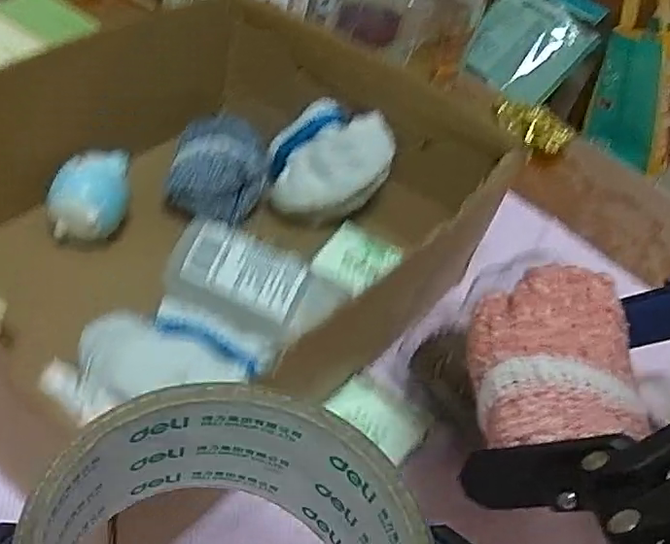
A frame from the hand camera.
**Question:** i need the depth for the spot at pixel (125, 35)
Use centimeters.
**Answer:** approx. 38.8cm

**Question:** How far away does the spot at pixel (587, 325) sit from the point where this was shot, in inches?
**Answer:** approx. 8.9in

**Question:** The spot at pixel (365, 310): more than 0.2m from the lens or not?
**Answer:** yes

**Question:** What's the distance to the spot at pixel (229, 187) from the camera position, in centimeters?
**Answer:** approx. 41.2cm

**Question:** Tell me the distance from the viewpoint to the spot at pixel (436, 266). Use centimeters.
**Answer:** approx. 34.6cm

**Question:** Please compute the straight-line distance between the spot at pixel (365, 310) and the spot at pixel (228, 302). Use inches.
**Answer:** approx. 2.8in

